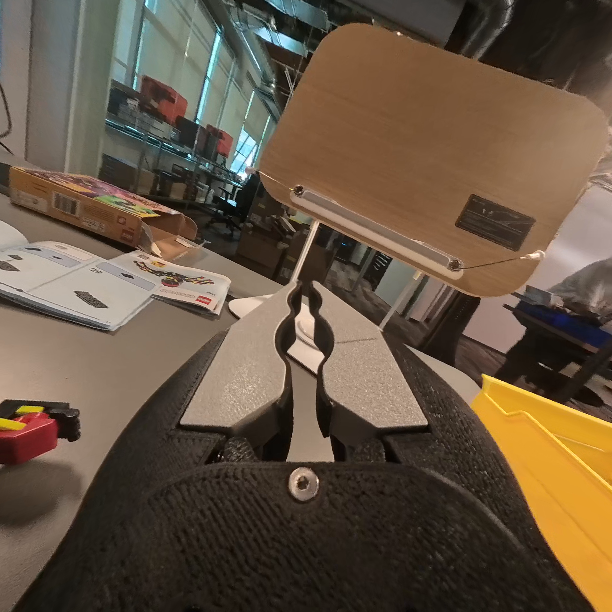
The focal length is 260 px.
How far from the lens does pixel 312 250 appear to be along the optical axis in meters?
2.799

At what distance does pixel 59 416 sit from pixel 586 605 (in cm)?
17.4

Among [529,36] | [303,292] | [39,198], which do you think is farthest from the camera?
[529,36]

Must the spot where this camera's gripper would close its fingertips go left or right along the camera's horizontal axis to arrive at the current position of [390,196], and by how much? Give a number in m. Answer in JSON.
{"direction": "right", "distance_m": 0.099}

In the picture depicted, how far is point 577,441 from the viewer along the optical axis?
0.223 metres

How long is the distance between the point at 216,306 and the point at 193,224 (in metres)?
0.248

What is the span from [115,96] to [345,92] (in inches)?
149.18

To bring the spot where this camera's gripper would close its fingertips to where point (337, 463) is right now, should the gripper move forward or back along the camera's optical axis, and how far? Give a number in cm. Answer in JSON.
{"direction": "back", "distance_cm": 10.0}

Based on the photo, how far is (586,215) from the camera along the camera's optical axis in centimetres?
383.7

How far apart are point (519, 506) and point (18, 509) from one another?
176 millimetres

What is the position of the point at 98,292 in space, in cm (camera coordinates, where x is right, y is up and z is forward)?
(-19.4, 1.3, 23.9)

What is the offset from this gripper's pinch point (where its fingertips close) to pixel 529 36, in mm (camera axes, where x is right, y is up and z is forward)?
(2056, 2464, 2207)

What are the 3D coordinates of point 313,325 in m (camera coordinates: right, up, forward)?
(0.011, -0.029, 0.378)

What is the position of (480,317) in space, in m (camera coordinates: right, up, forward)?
(2.994, -0.205, 4.413)

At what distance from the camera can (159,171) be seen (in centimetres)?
373.5

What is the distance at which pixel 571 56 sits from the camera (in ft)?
7.032

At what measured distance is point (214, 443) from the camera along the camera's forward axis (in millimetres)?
61

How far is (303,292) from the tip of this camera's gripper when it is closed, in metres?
0.610

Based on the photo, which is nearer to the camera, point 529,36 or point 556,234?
point 556,234

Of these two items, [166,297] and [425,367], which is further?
[166,297]

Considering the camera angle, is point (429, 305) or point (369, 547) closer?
point (369, 547)

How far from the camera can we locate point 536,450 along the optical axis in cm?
14.5

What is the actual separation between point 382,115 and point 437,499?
37.2cm

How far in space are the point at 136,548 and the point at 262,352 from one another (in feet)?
0.172

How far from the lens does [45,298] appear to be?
20.4 cm

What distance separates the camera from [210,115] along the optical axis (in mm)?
4964

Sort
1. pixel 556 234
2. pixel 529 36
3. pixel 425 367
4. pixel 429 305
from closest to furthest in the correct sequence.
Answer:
pixel 425 367
pixel 556 234
pixel 529 36
pixel 429 305
